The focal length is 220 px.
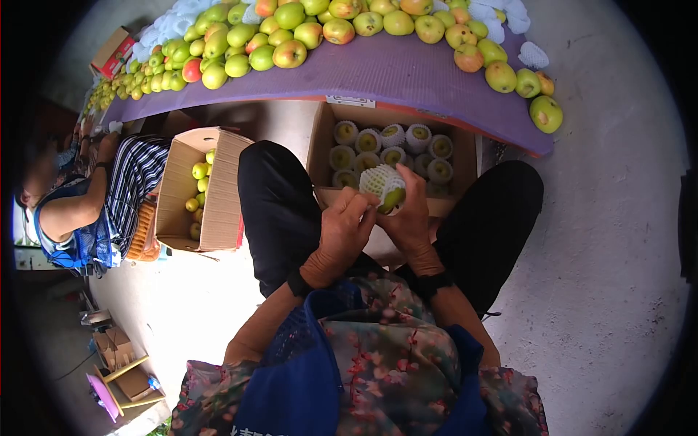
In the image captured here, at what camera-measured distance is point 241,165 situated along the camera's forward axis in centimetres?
38.8

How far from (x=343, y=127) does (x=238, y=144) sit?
35.2cm

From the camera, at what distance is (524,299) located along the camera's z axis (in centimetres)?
36.7

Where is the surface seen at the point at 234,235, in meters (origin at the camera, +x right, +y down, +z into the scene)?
(-0.400, 0.032, 0.661)

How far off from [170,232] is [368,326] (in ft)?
2.969

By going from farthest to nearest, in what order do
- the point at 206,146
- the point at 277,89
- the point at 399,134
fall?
the point at 206,146
the point at 399,134
the point at 277,89

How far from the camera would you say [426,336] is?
0.202 metres

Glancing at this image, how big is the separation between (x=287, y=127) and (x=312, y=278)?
0.725 meters

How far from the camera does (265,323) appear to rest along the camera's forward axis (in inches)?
11.28

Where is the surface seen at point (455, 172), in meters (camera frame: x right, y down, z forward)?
(0.304, -0.160, 0.620)

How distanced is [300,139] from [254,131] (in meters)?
0.230

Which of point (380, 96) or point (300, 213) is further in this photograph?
point (300, 213)

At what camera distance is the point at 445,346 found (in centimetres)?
20.3

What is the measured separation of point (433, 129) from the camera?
2.159 ft

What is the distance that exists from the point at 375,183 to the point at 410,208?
65mm

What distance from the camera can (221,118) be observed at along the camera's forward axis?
0.835m

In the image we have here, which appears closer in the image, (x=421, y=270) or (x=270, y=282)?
(x=421, y=270)

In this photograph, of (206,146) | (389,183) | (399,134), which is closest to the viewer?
(389,183)

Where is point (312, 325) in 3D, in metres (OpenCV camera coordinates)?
(-0.040, 0.094, 0.192)

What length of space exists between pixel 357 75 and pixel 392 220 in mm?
273

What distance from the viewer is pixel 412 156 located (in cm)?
71.6

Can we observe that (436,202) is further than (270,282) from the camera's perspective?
Yes

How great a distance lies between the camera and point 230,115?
831 millimetres
